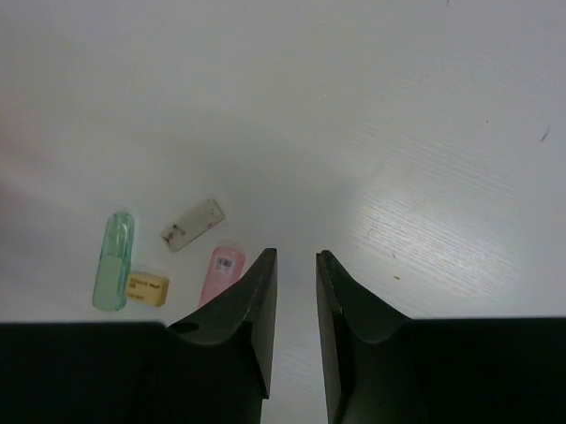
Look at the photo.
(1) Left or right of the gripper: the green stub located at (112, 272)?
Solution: left
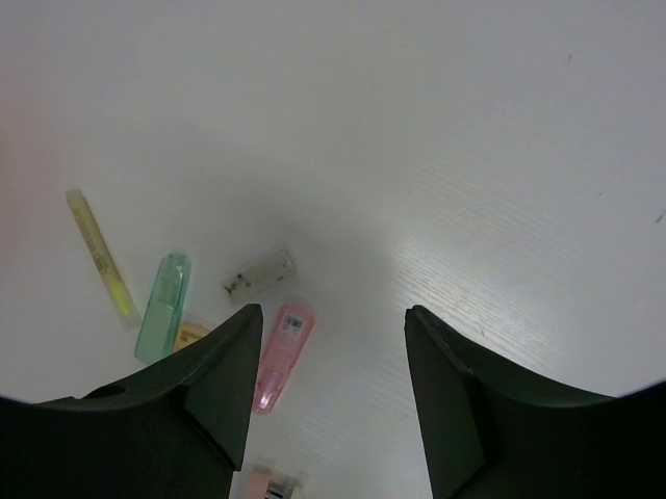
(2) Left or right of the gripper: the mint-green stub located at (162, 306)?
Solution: left
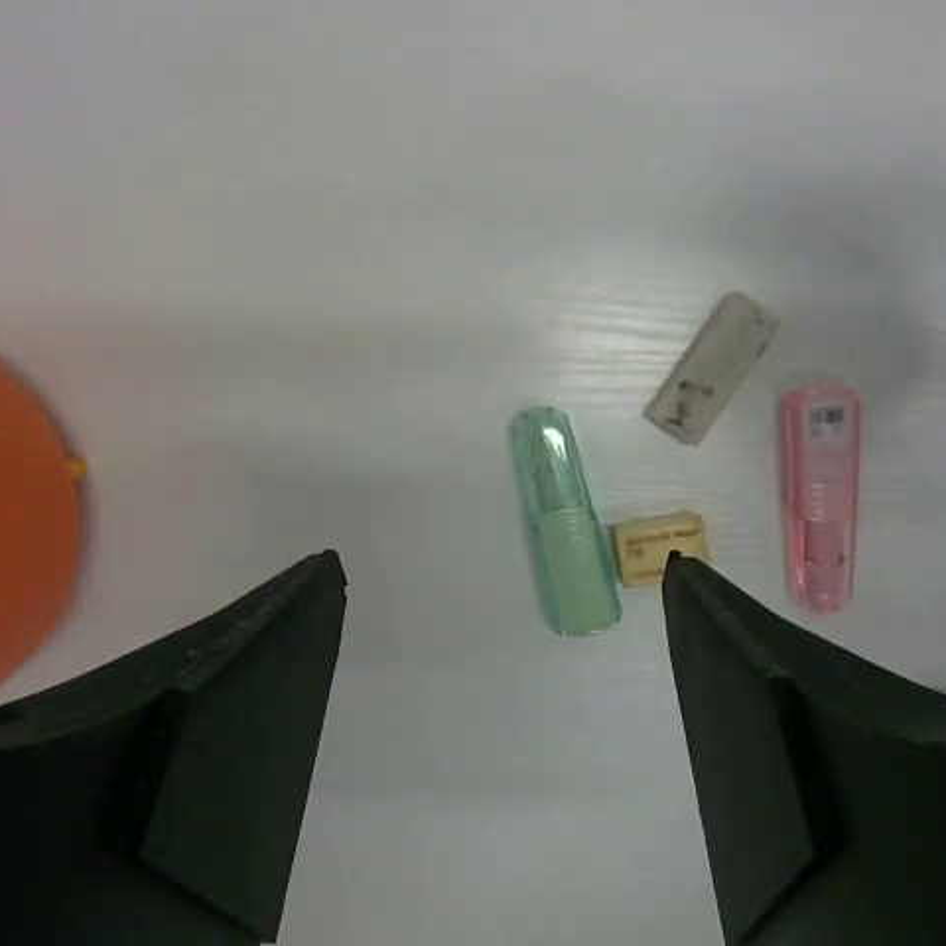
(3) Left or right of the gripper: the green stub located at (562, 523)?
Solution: right
